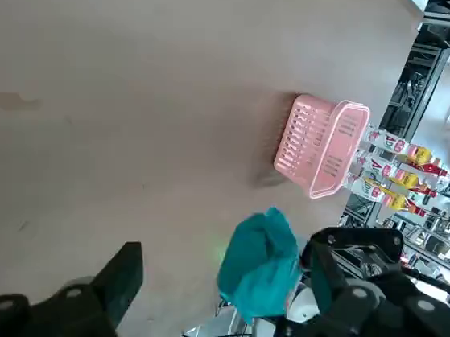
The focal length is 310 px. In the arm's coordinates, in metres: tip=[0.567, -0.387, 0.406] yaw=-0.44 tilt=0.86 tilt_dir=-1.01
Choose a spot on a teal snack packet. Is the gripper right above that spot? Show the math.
Teal snack packet: at (259, 265)
Going straight down, the gripper lands at: (25, 73)
Gap right in the picture: about 0.030 m
Gap up in the picture: about -0.045 m
Picture right, in the arm's axes = (cos(yaw), sin(yaw)) = (cos(-0.44), sin(-0.44)) = (0.905, -0.426)
Picture up, in the arm's axes = (-sin(yaw), cos(yaw)) = (0.426, 0.905)
Move = gap right * picture right + gap up * picture up = 0.030 * (0.905, -0.426) + (-0.045) * (0.426, 0.905) = (0.008, -0.054) m
New position = tip + move = (0.567, -0.387) + (0.008, -0.054) = (0.575, -0.441) m
Length of the move = sqrt(0.008^2 + (-0.054)^2) = 0.055 m
Lined up (within 0.02 m)? 0.055 >= 0.02, so no
